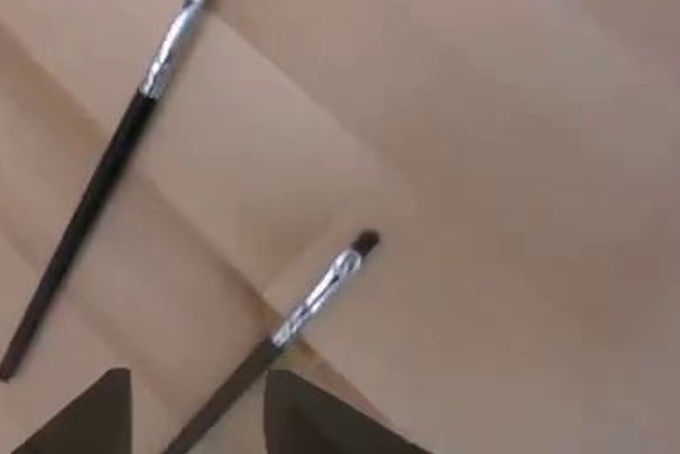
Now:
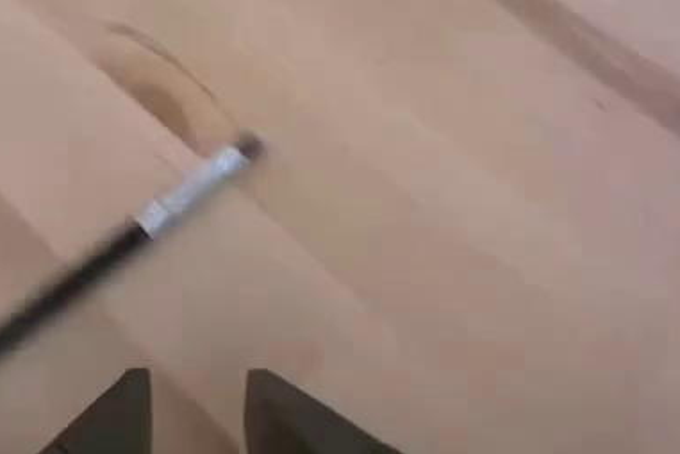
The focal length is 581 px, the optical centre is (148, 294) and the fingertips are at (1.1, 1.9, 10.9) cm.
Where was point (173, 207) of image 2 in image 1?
[161, 60]
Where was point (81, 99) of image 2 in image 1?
out of view
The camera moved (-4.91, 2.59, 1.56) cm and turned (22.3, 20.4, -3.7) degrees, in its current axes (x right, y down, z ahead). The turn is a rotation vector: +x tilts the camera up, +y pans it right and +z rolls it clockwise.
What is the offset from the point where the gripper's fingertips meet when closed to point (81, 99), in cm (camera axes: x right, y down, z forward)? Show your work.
Match in image 1: out of view, so can't triangulate
Estimated depth ≈ 15.4 cm
Right of the camera = (x - centre x) * depth / focal length = (81 - 148) * 15.4 / 581 = -1.8 cm
Down from the camera = (y - centre y) * depth / focal length = (99 - 294) * 15.4 / 581 = -5.2 cm
From the fingertips = (right, down, depth) - fingertips = (-1.8, -5.2, 15.4) - (1.1, 1.9, 10.9) = (-2.9, -7.1, 4.5) cm
Between the fingers? no
